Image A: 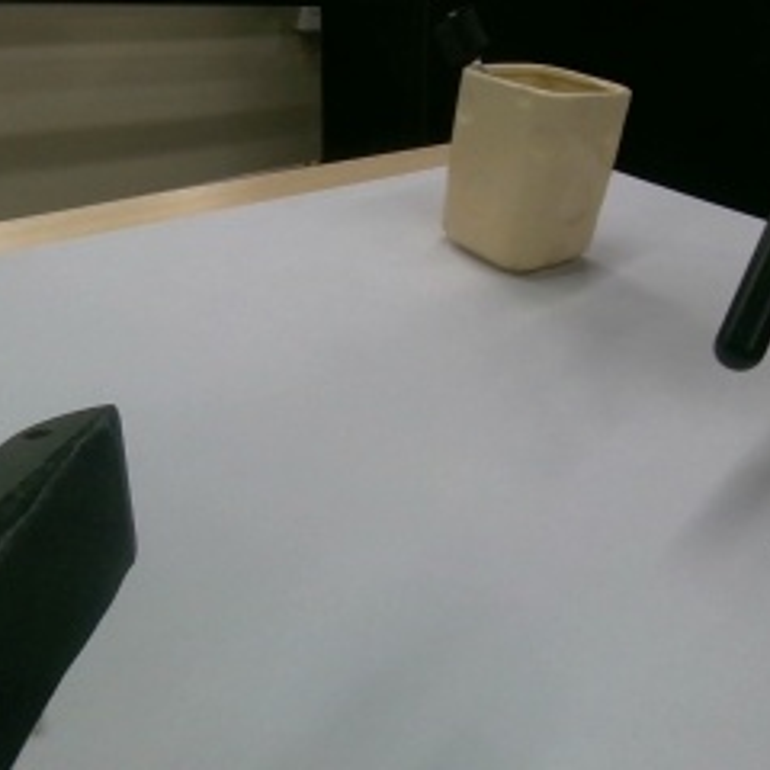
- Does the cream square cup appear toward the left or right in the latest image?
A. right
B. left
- A
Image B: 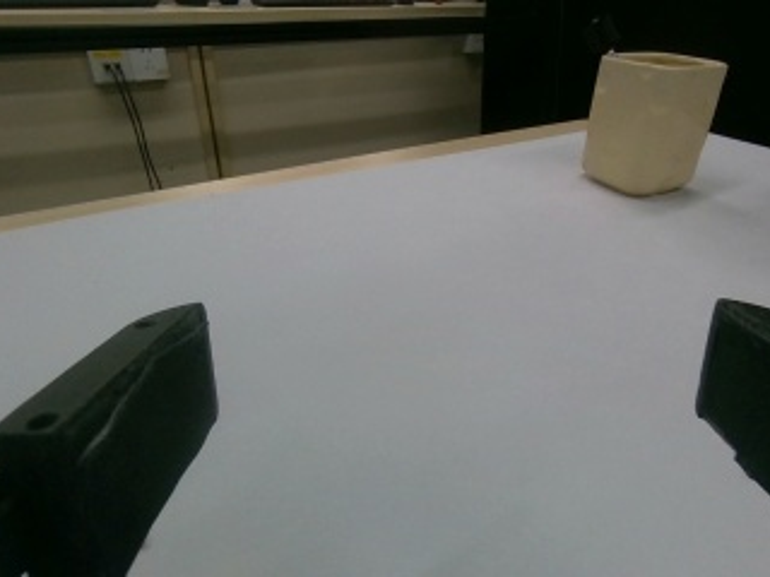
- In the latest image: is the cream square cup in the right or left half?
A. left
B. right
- B
